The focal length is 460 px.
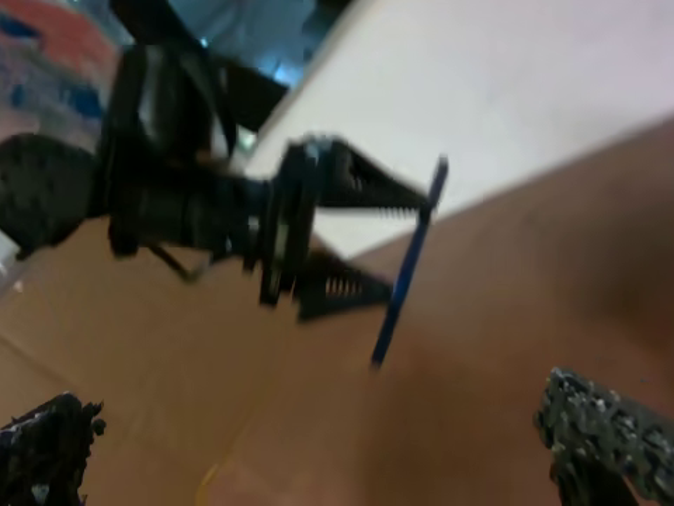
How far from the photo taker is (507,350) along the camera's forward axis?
50.5 centimetres

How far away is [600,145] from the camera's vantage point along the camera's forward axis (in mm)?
632

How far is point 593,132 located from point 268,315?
0.74m

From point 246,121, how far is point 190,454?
0.74 m

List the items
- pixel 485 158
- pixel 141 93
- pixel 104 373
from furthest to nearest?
pixel 104 373 → pixel 485 158 → pixel 141 93

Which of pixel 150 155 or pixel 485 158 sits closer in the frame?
pixel 150 155

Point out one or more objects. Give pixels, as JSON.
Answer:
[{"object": "phone", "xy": [407, 260]}]

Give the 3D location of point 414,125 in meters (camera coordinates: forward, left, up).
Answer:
(0.760, -0.126, 0.209)

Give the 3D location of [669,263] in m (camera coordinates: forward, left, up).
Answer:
(0.427, -0.293, -0.009)

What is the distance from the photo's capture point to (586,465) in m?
0.09

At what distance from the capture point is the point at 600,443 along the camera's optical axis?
80 mm

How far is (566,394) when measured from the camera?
8.8 cm

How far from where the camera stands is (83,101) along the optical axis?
2.979 feet

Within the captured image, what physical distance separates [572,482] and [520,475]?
35.6 cm

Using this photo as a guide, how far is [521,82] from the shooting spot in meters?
0.62

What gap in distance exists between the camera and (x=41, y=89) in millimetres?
866

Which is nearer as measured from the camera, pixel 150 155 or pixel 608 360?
pixel 150 155

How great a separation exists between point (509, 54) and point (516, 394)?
16.56 inches
